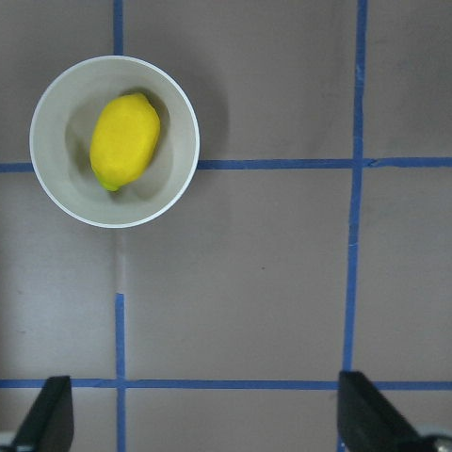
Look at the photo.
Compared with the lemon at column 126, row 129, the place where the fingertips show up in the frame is lower.
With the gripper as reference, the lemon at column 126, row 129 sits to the left.
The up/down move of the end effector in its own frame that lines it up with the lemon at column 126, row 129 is 12 cm up.
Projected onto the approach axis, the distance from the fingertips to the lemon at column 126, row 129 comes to 25 cm.
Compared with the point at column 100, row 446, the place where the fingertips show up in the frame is higher.
